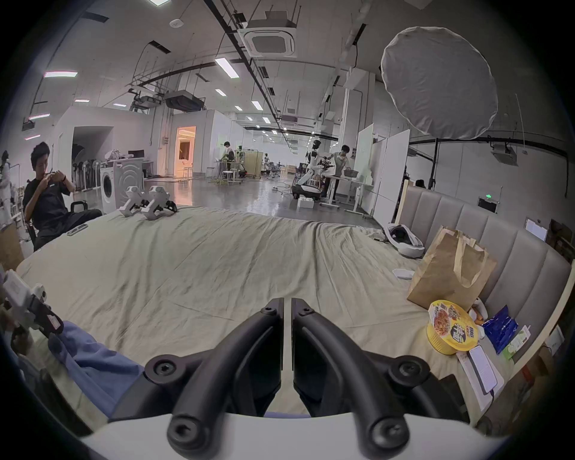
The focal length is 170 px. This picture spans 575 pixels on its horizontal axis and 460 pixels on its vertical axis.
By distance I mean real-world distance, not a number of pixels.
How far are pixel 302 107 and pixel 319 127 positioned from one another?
48.41 inches

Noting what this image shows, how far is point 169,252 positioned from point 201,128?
7440 mm

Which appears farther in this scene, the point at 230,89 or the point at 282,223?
the point at 230,89

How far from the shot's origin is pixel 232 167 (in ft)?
19.724

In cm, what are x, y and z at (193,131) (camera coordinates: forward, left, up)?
(573.7, 402.1, 423.6)

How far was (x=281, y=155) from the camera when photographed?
6.670 m

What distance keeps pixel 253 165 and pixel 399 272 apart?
6895mm

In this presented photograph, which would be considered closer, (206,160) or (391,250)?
(391,250)

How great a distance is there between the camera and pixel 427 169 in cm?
587.9

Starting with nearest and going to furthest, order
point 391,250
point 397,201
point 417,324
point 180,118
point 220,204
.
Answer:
1. point 417,324
2. point 391,250
3. point 397,201
4. point 220,204
5. point 180,118

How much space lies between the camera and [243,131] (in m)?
6.472

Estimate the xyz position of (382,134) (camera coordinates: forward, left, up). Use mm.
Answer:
(5351, -3757, 3764)

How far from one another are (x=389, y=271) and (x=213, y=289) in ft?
2.000

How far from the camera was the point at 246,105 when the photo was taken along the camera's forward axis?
606.8 centimetres

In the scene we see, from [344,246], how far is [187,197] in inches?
155.42

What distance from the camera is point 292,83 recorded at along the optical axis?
5211 mm

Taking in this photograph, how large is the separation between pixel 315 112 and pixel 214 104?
14.542ft

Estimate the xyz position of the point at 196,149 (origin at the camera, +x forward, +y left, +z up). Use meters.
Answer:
(5.982, 3.821, 3.379)

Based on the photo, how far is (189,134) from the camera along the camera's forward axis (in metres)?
5.787

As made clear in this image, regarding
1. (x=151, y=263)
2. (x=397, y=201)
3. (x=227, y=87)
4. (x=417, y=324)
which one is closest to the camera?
(x=417, y=324)

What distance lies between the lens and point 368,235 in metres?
0.921

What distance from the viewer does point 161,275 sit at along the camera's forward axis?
1.264ft

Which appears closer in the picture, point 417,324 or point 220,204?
point 417,324
